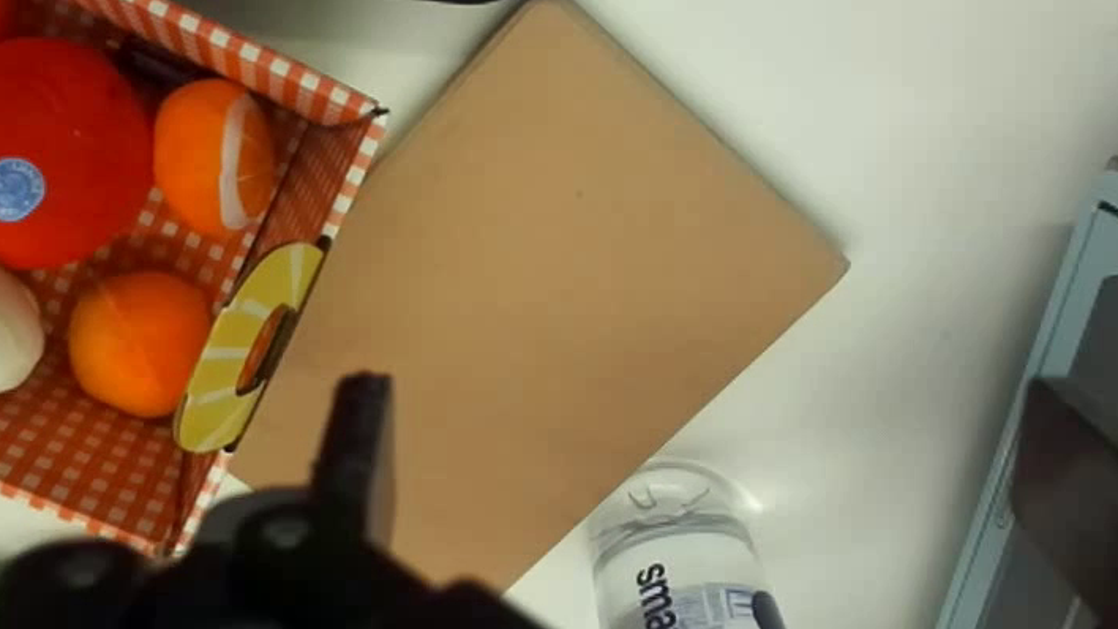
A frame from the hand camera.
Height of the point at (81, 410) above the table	6.4 cm
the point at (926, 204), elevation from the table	0.0 cm
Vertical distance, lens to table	46.1 cm
